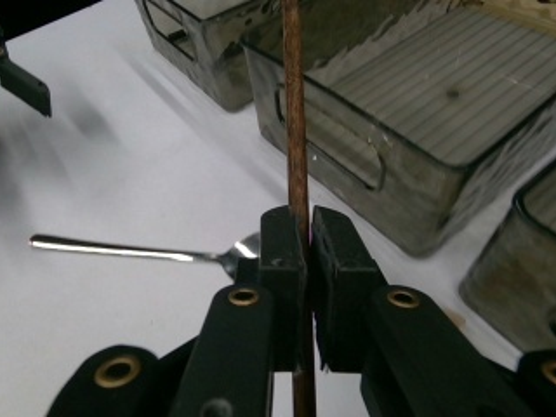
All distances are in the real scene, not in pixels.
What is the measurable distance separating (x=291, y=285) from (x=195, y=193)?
0.642 ft

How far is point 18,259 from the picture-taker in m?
0.242

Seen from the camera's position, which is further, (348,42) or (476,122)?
(348,42)

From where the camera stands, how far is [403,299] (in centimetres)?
7.0

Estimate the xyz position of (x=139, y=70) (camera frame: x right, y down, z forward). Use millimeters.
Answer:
(-133, -133, 358)

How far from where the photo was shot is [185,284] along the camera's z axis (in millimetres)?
218

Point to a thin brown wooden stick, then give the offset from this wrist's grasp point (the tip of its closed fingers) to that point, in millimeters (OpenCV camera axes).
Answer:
(296, 105), offset (1, -38, 3)

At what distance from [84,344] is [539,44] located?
39.4 cm

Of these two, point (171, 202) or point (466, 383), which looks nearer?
point (466, 383)

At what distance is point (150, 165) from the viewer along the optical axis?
279mm

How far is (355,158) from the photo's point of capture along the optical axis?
19.9 centimetres

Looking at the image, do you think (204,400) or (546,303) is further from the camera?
(546,303)

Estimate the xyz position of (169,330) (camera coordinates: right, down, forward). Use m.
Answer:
(-0.059, 0.066, 0.202)

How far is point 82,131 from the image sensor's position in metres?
0.313

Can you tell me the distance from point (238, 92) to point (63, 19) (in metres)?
0.309

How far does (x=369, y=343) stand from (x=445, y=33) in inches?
13.50

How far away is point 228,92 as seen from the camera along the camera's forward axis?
0.288 meters

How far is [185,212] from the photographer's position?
24.8 centimetres
